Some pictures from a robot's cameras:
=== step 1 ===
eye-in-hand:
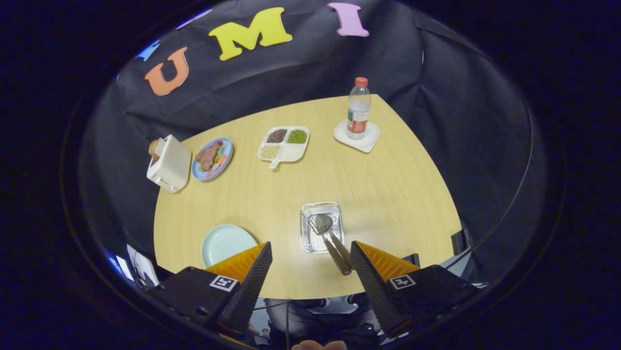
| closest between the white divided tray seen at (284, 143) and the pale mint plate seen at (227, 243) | The pale mint plate. |
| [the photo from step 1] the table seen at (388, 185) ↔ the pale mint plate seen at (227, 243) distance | 0.455m. |
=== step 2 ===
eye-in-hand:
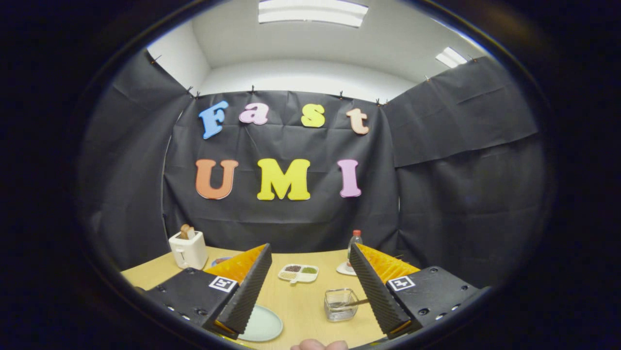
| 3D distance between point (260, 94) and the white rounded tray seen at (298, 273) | 1.385m. |
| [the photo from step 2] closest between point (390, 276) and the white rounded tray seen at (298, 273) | Point (390, 276). |
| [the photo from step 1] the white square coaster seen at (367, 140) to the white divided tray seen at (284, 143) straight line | 0.260m. |
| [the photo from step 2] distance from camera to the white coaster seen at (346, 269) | 0.556m. |
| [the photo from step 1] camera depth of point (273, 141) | 0.488m. |
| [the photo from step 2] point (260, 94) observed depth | 1.048m. |
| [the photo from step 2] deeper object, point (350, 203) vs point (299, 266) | Point (350, 203). |
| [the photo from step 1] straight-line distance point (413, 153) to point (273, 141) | 0.446m. |
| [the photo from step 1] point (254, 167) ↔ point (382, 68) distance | 0.829m. |
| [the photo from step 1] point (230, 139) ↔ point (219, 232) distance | 0.426m. |
